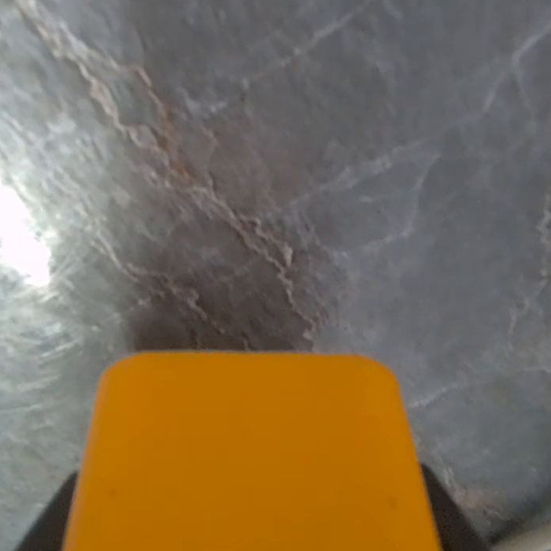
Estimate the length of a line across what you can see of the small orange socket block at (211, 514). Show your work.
Physical size ~ 4.5 cm
Endpoints: (69, 514), (431, 514)
Size in the image = 431 - 69 = 362 px
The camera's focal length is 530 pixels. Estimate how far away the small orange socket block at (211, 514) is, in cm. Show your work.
Distance from the camera = focal length * physical size / size in the image = 530 * 4.5 / 362 = 6.6 cm
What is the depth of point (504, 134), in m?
0.088
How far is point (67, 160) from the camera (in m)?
0.080
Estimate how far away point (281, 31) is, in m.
0.073
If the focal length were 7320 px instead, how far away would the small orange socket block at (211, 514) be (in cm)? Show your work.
Distance from the camera = focal length * physical size / size in the image = 7320 * 4.5 / 362 = 91.0 cm
